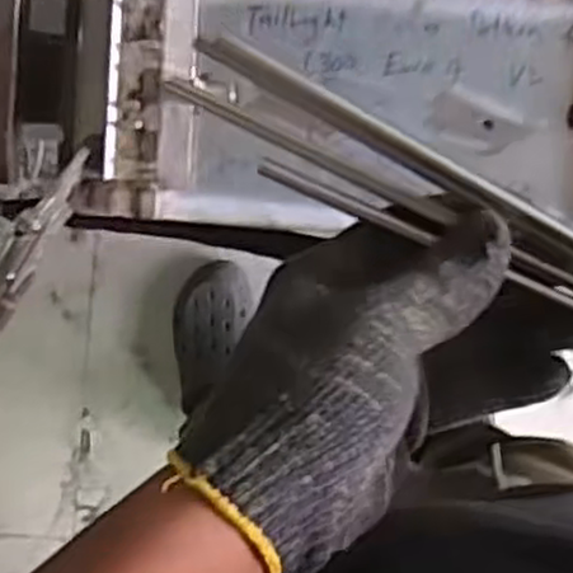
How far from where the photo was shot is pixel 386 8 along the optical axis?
0.519m

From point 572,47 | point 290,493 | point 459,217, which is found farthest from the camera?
point 572,47

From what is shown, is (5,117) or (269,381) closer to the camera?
(269,381)

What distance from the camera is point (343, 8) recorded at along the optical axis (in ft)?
1.708

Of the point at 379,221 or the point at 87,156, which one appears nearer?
the point at 379,221

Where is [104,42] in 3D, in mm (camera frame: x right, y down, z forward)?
(-97, -131, 511)

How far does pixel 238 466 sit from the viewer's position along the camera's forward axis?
1.072ft

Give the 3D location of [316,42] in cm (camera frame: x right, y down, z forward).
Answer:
(1.7, -13.5, 52.2)

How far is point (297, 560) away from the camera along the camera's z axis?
0.351 meters

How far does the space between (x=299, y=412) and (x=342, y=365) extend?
0.072 feet

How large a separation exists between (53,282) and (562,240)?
3.721ft

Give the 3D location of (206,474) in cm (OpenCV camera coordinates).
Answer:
(-2.7, 6.4, 32.5)

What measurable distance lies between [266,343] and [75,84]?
9.94 inches

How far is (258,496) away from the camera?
0.327m

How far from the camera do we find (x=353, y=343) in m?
0.331

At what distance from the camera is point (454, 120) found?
0.524m

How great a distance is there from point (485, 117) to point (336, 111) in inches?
7.20

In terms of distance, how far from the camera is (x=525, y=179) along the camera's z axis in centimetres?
52.9

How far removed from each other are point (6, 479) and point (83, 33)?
1.085 metres

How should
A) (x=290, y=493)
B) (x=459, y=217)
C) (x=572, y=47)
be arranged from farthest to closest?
(x=572, y=47) > (x=459, y=217) > (x=290, y=493)

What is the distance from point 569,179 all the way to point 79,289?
100.6 centimetres

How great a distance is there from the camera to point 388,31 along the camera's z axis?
52.1 cm
